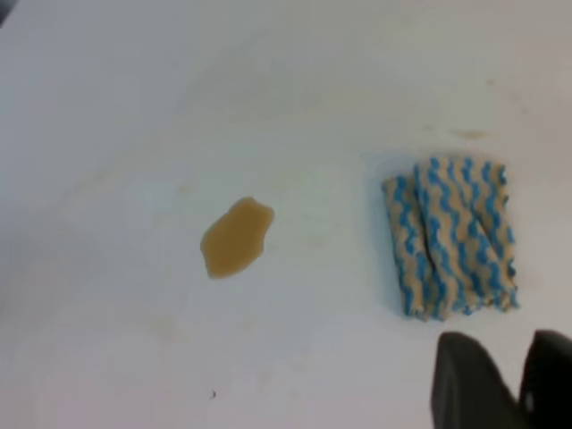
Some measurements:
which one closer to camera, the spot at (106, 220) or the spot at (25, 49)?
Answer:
The spot at (106, 220) is closer.
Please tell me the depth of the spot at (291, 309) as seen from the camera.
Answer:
Looks like 391 mm.
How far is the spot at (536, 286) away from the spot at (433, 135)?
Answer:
approx 136 mm
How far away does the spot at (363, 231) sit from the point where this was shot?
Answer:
Depth: 401 mm.
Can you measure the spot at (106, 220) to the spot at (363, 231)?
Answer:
My estimate is 220 mm.
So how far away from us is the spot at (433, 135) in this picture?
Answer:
Around 420 mm.
